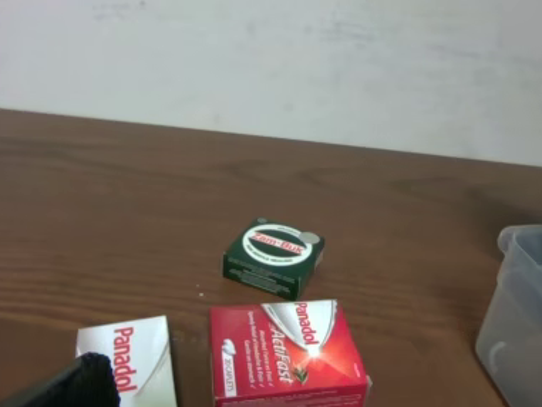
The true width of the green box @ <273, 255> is 68 mm.
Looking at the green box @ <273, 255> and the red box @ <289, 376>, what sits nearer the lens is the red box.
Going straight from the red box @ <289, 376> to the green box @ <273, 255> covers 117 mm.
